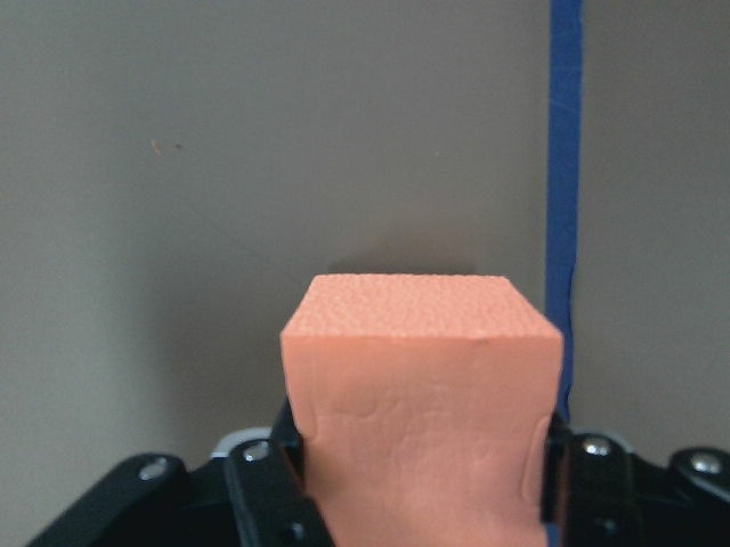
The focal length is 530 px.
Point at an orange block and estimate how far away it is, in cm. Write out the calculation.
Pixel: (422, 376)
Edge pixels: (293, 410), (551, 410)
Apparent size = 551 - 293 = 258 px
Real size ≈ 5.8 cm
Depth = focal length * real size / apparent size = 530 * 5.8 / 258 = 11.9 cm
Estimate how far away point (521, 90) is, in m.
0.164
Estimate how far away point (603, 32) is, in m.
0.161
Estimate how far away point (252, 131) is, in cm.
16.8
